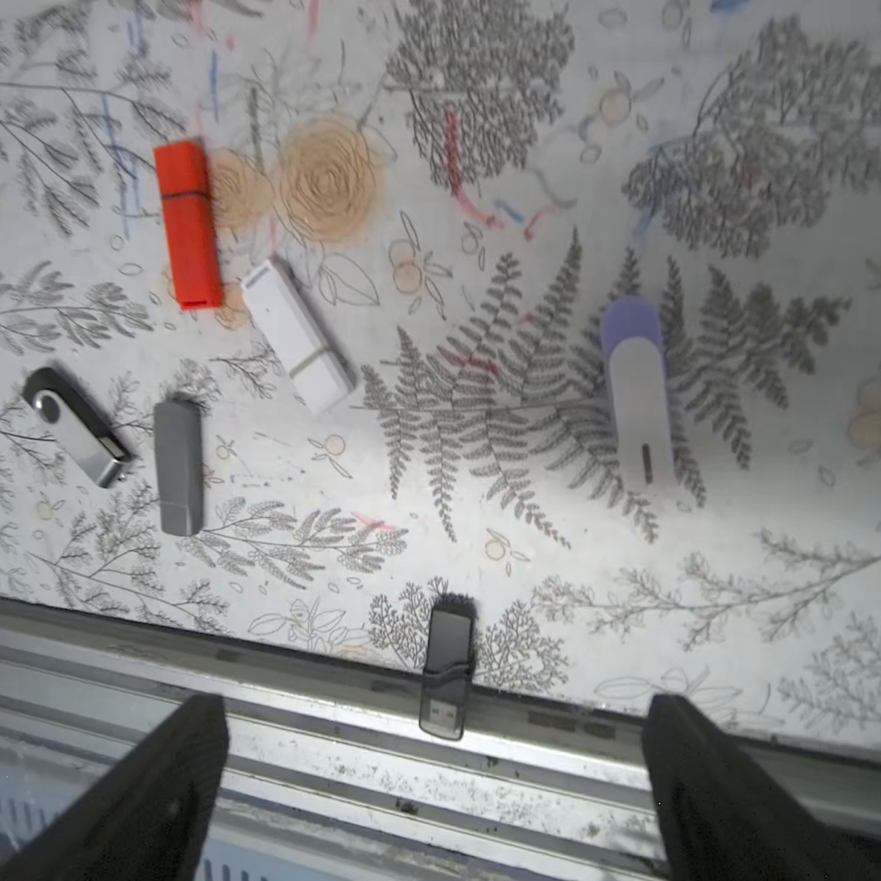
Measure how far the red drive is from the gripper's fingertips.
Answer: 18.9 centimeters
